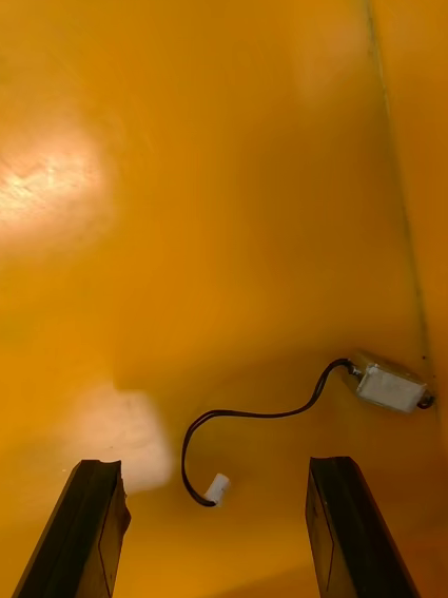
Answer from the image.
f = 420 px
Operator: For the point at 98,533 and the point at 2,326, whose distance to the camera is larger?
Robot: the point at 2,326
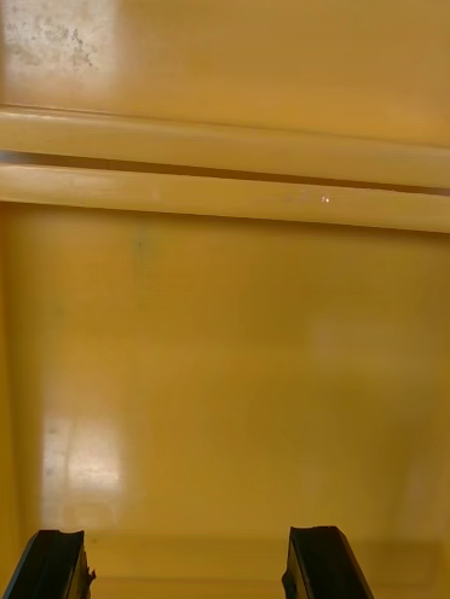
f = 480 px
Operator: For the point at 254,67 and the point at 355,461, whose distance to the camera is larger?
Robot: the point at 355,461
